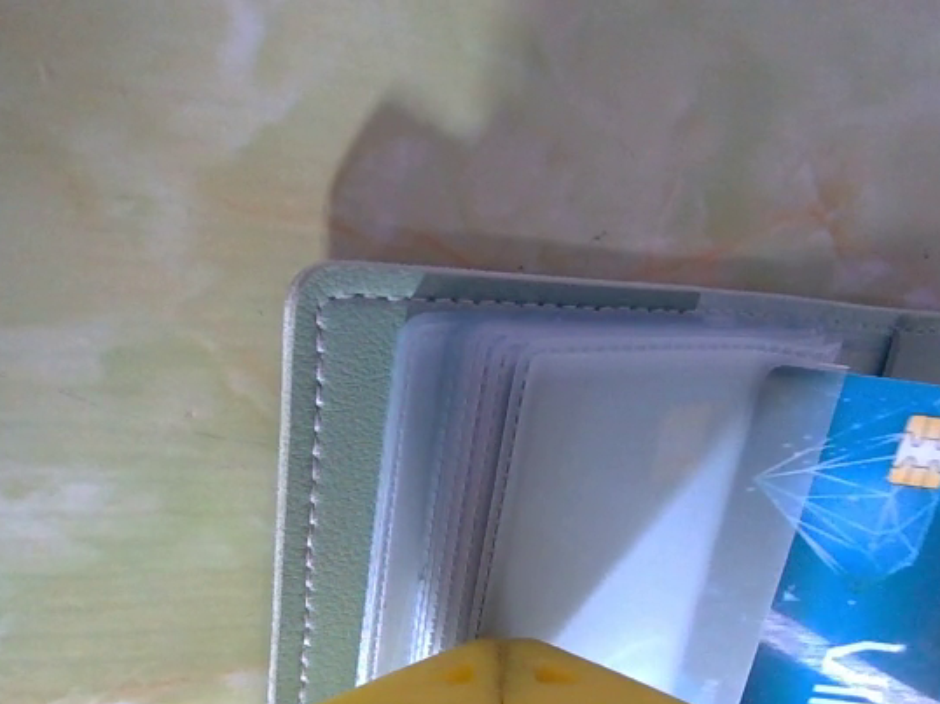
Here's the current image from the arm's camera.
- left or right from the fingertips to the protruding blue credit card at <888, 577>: right
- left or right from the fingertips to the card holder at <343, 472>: left
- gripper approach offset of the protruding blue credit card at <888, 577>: 11 millimetres
